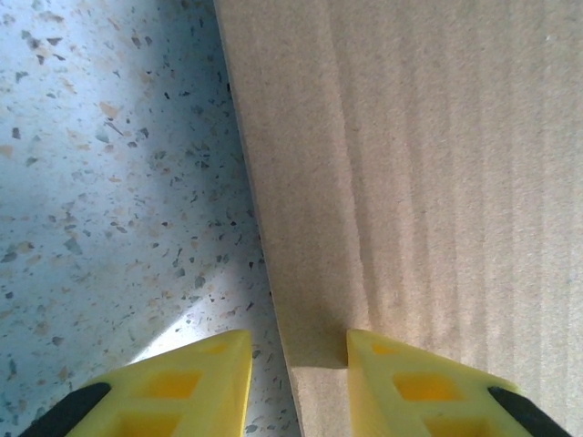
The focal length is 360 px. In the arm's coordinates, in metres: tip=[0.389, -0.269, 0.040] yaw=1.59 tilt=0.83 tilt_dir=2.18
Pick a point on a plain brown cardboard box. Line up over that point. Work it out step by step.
Plain brown cardboard box: pixel (412, 129)
Where the gripper would land: (235, 319)
Gap right in the picture ≈ 0.031 m
Gap up in the picture ≈ 0.058 m
Picture right, in the arm's axes = (cos(yaw), sin(yaw)) = (cos(1.59), sin(1.59)) = (-0.019, 1.000)
Picture up, in the arm's axes = (-sin(yaw), cos(yaw)) = (-1.000, -0.019)
Move = gap right × picture right + gap up × picture up = 0.031 × (-0.019, 1.000) + 0.058 × (-1.000, -0.019) = (-0.059, 0.030) m
Goal = tip + move = (0.389, -0.269) + (-0.059, 0.030) = (0.330, -0.239) m
Length of the move = √((-0.059)² + 0.030²) = 0.066 m
Lined up to begin with (within 0.02 m)? 0.066 ≥ 0.02, so no
